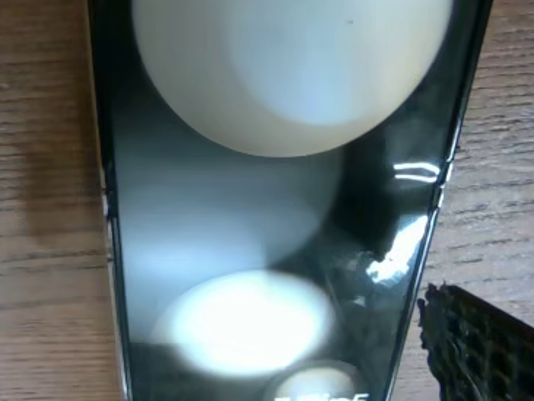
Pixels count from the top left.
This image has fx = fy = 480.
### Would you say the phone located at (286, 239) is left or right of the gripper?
Right.

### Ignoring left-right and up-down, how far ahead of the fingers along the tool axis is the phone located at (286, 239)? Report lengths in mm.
14 mm forward.

